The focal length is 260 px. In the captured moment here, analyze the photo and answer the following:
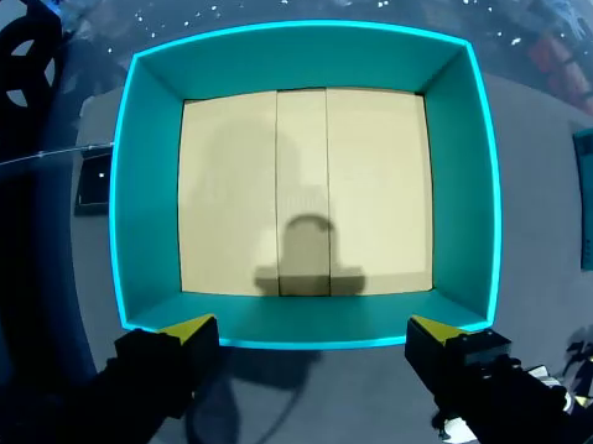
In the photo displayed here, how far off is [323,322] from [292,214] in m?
0.14

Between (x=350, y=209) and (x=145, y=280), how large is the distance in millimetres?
266

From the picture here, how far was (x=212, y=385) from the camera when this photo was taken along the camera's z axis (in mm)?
348

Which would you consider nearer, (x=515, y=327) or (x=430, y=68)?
(x=430, y=68)

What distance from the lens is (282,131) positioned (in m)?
0.33

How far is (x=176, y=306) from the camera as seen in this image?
0.28 m

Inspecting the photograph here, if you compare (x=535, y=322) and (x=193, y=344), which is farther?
(x=535, y=322)

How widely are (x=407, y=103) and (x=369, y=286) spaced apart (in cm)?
26.2

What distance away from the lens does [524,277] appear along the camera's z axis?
1.021 feet

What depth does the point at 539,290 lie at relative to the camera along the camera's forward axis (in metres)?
0.31

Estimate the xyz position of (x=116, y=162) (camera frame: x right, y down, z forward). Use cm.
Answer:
(-18.3, -6.0, 21.4)

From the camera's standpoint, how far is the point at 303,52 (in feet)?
0.80

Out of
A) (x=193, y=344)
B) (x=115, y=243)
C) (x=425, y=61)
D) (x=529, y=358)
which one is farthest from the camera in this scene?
(x=529, y=358)

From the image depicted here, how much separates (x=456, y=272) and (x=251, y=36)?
0.34 meters

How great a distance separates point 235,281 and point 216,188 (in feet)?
0.42

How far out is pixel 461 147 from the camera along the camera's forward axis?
23.9 centimetres

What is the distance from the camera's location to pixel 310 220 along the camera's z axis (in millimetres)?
333

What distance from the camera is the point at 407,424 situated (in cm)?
32.4

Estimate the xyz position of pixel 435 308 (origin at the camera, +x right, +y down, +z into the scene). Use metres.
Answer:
(0.149, 0.095, 0.246)

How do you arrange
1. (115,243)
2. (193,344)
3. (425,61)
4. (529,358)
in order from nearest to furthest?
(193,344)
(115,243)
(425,61)
(529,358)

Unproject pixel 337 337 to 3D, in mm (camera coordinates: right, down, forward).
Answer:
(33, 98, 205)

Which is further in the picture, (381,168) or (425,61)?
(381,168)

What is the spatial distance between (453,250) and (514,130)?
270 millimetres
